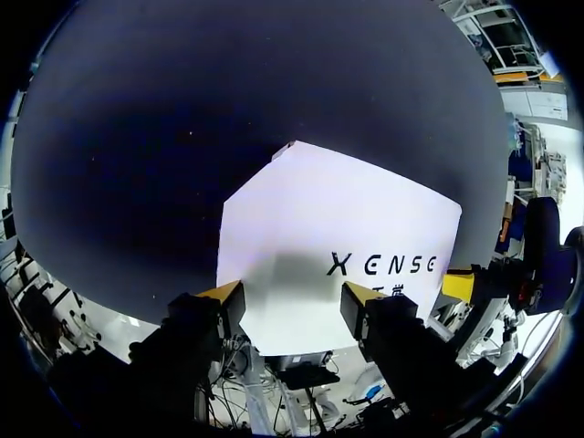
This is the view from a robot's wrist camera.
Prompt: The spot at 380,213: more than 3 inches from the lens or not? (yes/no)
Response: Yes

Prompt: What's the range from the camera to the box at 338,220? Round it. Reply in plain English.
Response: In camera coordinates, the box at 338,220 has a depth of 4 inches.

Prompt: The spot at 348,257 — depth? Round it. Reply in plain English.
Response: The distance between the lens and the spot at 348,257 is 4 inches.

Prompt: depth from camera for the spot at 261,310
Round it. Reply in plain English.
Response: The camera is separated from the spot at 261,310 by 4 inches.

Prompt: I'd like the distance from the camera to the spot at 286,346. Round it. Reply in plain English.
Response: Along the camera's viewing axis, the spot at 286,346 is 5 inches out.

Prompt: what is distance of the spot at 311,169 to the camera
Round it. Reply in plain English.
Response: Measured from the camera, the spot at 311,169 is 4 inches away.

Prompt: Any idea how far the spot at 286,346 is from the spot at 311,169? Round it. Reply in plain English.
Response: Measured in 3D, the distance from the spot at 286,346 to the spot at 311,169 is 5 inches.

